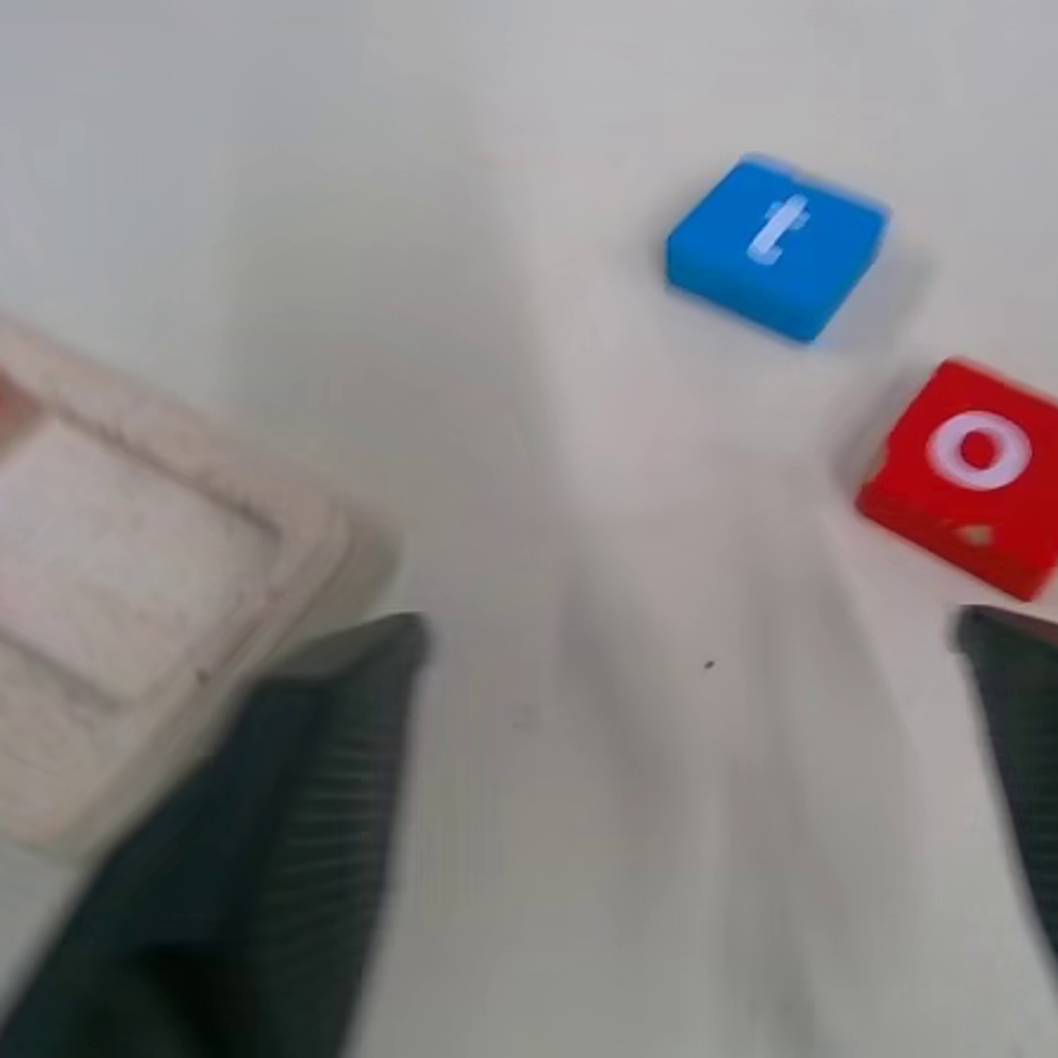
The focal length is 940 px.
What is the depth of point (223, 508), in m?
0.145
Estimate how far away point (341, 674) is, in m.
0.080
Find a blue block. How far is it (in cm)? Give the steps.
Location: (775, 246)
Edge pixels: (695, 208), (856, 281)
Span in pixels = √((856 − 695)² + (281 − 208)²) = 177 px
Real span ≈ 3.3 cm
Distance = focal length × real span ÷ span in pixels = 940 × 3.3 ÷ 177 = 17.5 cm
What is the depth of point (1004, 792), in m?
0.093
